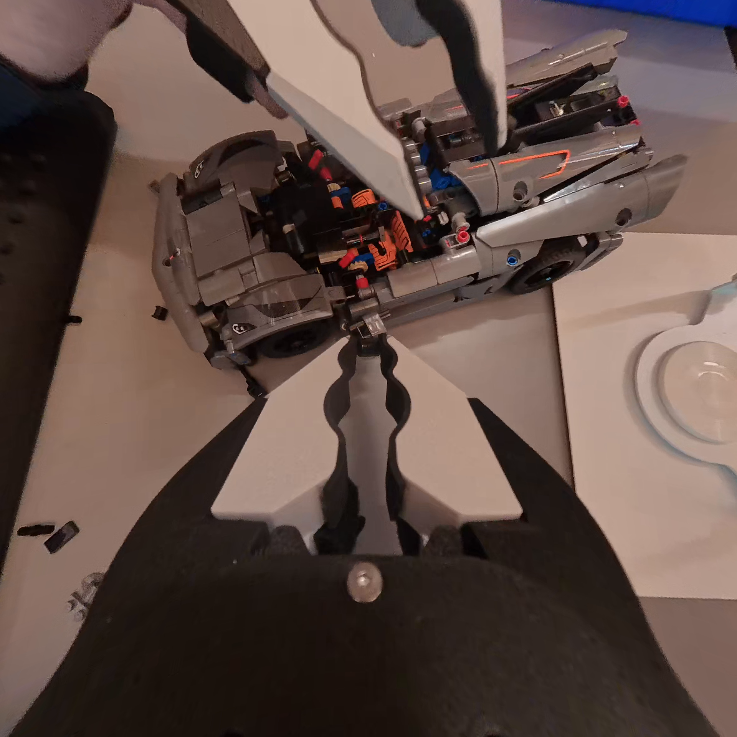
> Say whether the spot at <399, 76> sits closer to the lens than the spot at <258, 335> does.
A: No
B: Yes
A
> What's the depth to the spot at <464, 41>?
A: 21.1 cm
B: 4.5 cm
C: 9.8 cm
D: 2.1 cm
C
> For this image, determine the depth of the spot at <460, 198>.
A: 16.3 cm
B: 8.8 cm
A
